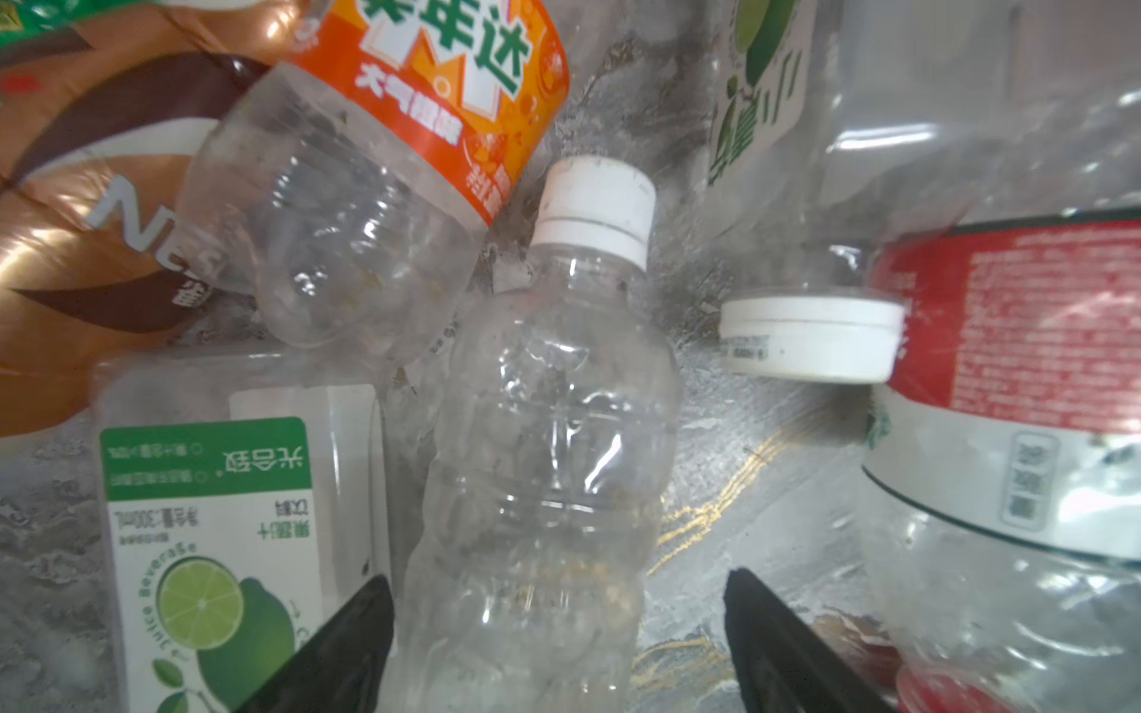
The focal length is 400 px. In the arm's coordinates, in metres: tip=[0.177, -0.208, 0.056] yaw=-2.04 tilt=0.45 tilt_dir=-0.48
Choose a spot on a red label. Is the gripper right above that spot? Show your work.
Red label: at (1024, 298)
Spot straight below the gripper: (555, 518)
Error right in the image ≈ 0.098 m
Error up in the image ≈ 0.064 m
Image right, in the arm's axes = (cos(yaw), sin(yaw)) = (cos(-2.04), sin(-2.04)) = (-0.452, -0.892)
Image up, in the arm's axes = (-sin(yaw), cos(yaw)) = (0.892, -0.452)
Move = error right × image right + error up × image up = 0.098 × (-0.452, -0.892) + 0.064 × (0.892, -0.452) = (0.013, -0.116) m
Target = tip + move = (0.177, -0.208) + (0.013, -0.116) = (0.190, -0.324) m
Distance to move = √(0.013² + (-0.116)²) = 0.117 m
Lined up (within 0.02 m)? 0.117 ≥ 0.02, so no
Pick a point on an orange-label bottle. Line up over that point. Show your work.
Orange-label bottle: at (457, 70)
Spot straight below the gripper: (555, 518)
Error right in the image ≈ -0.019 m
Error up in the image ≈ 0.108 m
Image right, in the arm's axes = (cos(yaw), sin(yaw)) = (cos(-2.04), sin(-2.04)) = (-0.452, -0.892)
Image up, in the arm's axes = (-sin(yaw), cos(yaw)) = (0.892, -0.452)
Move = error right × image right + error up × image up = -0.019 × (-0.452, -0.892) + 0.108 × (0.892, -0.452) = (0.105, -0.032) m
Target = tip + move = (0.177, -0.208) + (0.105, -0.032) = (0.282, -0.240) m
Distance to move = √(0.105² + (-0.032)²) = 0.110 m
Already lined up (within 0.02 m)? 0.110 ≥ 0.02, so no
